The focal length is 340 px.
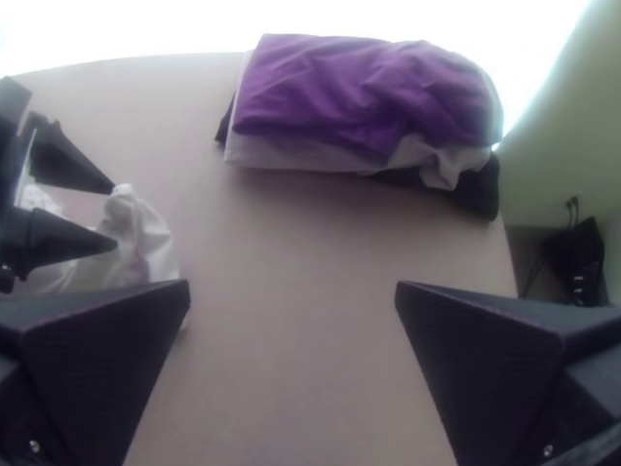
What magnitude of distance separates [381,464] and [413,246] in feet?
0.730

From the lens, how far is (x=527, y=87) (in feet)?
2.007

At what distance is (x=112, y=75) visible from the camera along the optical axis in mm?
428

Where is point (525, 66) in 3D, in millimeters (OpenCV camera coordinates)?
(488, -355, 563)

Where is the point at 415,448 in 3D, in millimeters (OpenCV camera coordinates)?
(98, 201, 252)

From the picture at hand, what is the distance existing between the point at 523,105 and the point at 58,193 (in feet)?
3.113

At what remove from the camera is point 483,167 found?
348 mm

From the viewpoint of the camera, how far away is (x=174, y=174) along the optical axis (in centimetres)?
35.7

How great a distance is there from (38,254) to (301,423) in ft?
0.795

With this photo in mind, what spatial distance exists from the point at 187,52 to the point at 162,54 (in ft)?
0.150

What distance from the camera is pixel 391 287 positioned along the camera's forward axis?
0.321m

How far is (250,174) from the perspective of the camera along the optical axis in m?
0.364

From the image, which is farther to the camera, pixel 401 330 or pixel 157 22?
pixel 157 22

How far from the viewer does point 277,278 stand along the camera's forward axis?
0.316 m

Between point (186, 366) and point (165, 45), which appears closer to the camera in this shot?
point (186, 366)

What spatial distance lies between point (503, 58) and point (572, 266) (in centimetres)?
111.9

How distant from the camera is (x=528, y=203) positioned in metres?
1.089

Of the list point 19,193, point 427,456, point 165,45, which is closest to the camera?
point 19,193

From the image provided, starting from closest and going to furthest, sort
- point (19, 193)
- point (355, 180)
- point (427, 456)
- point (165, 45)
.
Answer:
point (19, 193) → point (427, 456) → point (355, 180) → point (165, 45)

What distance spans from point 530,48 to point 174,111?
2.317 feet

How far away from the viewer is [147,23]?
0.504 meters

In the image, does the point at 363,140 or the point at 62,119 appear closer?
the point at 363,140

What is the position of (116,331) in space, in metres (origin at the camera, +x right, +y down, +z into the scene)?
(-0.043, 0.023, 0.065)
